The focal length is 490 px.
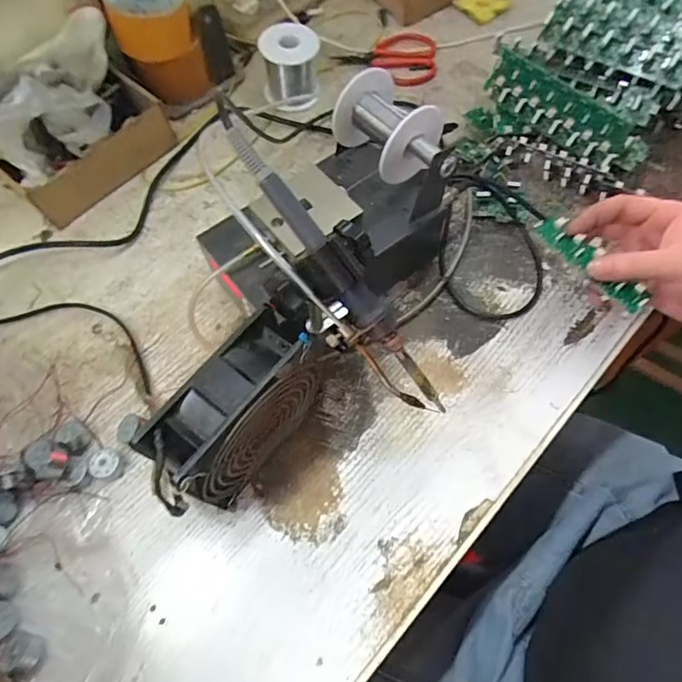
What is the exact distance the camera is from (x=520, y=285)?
1.488 ft

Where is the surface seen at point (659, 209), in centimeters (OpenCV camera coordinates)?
(24.0, -9.9, 37.1)

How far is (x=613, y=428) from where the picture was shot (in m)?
0.553

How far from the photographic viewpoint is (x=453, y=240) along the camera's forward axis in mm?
478

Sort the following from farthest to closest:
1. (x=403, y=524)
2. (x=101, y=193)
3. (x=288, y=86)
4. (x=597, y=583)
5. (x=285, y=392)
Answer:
(x=288, y=86) > (x=101, y=193) > (x=597, y=583) > (x=403, y=524) > (x=285, y=392)

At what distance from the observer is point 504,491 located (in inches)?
14.82

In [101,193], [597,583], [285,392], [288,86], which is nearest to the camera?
[285,392]

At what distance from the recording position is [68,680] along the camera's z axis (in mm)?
329

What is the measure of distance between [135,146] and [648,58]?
0.479 meters

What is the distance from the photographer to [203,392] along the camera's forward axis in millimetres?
295

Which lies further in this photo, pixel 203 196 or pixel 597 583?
pixel 203 196

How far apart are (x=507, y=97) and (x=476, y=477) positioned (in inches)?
14.19

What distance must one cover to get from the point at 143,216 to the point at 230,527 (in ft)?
1.068

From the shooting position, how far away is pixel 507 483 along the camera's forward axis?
1.241 ft

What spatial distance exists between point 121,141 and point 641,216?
47.0 centimetres

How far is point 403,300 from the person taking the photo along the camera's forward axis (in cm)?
45.4

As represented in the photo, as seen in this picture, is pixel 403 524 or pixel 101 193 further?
pixel 101 193

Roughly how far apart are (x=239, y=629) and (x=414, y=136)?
38.3cm

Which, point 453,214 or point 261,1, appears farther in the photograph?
point 261,1

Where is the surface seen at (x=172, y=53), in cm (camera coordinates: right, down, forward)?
(-17.6, -29.9, 51.2)

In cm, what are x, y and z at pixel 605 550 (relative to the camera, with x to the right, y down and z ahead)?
(24.0, 19.0, 44.6)

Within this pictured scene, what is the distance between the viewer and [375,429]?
403 mm

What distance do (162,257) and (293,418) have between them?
9.04 inches
